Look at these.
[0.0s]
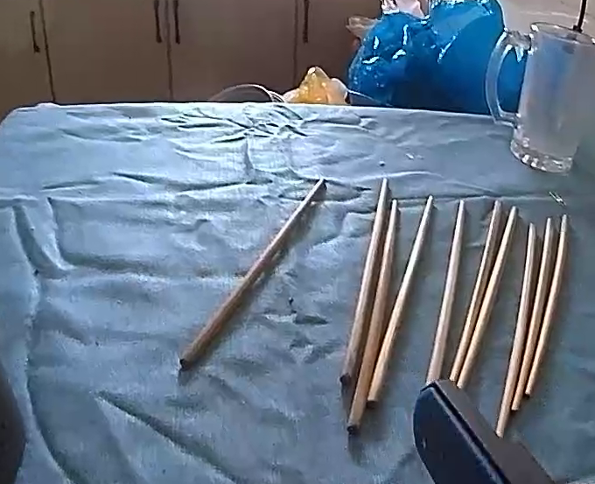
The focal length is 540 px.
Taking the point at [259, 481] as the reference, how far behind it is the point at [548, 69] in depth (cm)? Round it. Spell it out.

twenty-eight centimetres

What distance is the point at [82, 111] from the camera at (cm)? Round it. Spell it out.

fifty-eight centimetres

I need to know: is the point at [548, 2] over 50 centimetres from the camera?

yes

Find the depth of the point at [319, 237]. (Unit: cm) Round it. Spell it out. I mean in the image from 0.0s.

forty-one centimetres

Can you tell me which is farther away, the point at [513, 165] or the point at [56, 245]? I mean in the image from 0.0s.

the point at [513, 165]

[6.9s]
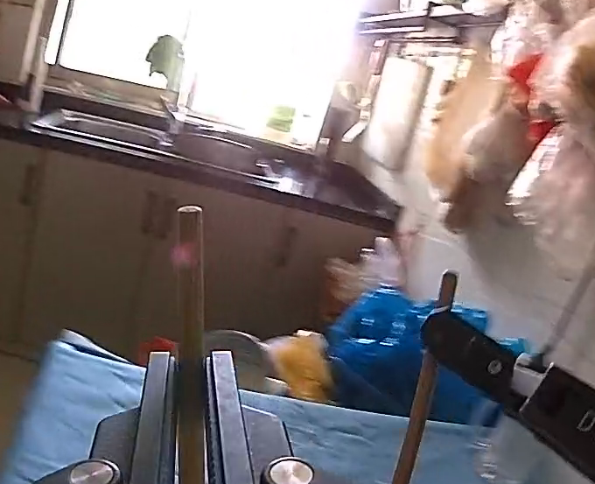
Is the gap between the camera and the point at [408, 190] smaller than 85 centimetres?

no

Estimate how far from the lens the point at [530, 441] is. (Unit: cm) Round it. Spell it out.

sixty-six centimetres

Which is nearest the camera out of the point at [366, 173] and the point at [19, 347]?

the point at [19, 347]

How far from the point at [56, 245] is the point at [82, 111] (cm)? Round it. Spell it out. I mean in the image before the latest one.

twenty-seven centimetres

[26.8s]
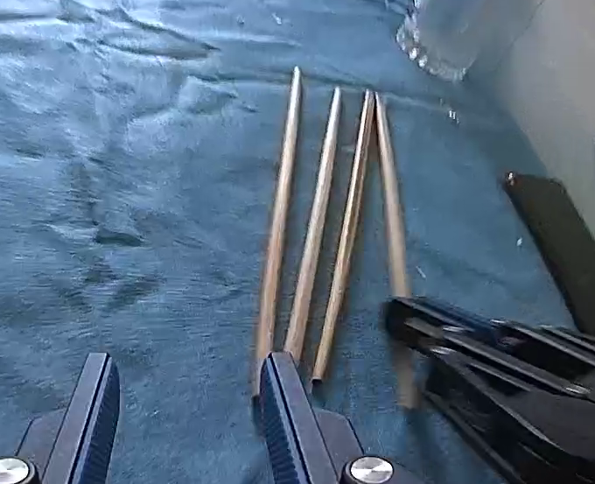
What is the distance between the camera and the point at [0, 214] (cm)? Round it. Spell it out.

twenty centimetres

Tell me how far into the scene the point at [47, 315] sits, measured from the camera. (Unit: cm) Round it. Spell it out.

eighteen centimetres

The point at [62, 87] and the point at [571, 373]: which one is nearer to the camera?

the point at [571, 373]

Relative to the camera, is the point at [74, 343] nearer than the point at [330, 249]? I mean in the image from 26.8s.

yes

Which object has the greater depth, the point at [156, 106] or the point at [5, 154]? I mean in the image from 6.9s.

the point at [156, 106]

